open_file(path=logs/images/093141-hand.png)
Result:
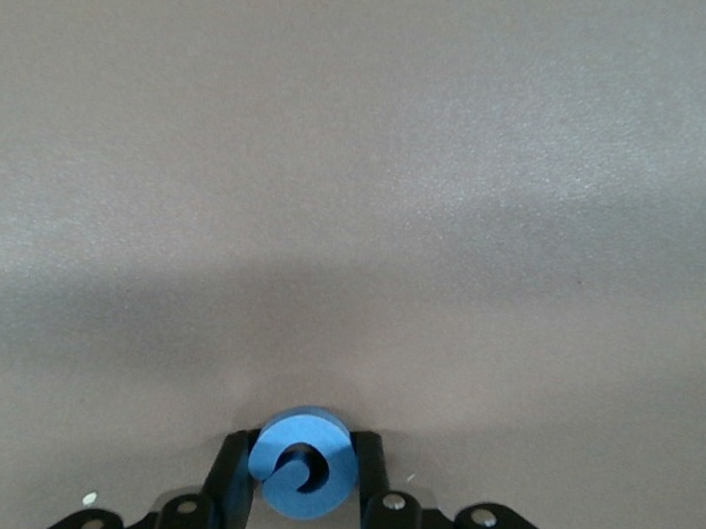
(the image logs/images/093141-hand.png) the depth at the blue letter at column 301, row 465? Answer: The camera is 145mm from the blue letter at column 301, row 465.
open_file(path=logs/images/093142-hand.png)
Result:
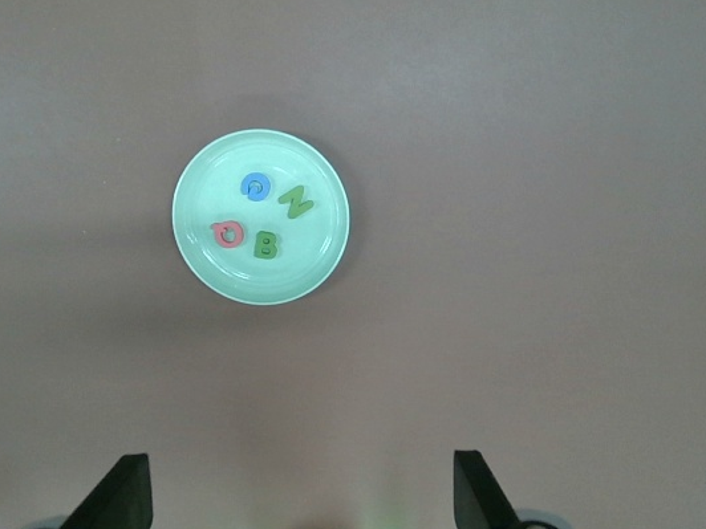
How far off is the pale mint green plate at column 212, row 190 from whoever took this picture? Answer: 583mm or so.
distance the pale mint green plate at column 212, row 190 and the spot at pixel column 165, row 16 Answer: It's about 189mm.
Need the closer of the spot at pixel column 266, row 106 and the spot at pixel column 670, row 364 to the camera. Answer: The spot at pixel column 266, row 106 is in front.
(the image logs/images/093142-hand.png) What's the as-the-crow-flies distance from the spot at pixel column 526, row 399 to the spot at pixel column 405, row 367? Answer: Just about 164mm.
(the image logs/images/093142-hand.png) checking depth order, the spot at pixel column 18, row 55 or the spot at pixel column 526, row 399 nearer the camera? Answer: That would be the spot at pixel column 18, row 55.
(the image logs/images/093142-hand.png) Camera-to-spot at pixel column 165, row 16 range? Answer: I'd say 544mm.
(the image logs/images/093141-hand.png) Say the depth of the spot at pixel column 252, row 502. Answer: I'd say 156mm.
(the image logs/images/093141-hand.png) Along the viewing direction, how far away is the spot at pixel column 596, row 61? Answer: Depth: 152mm.
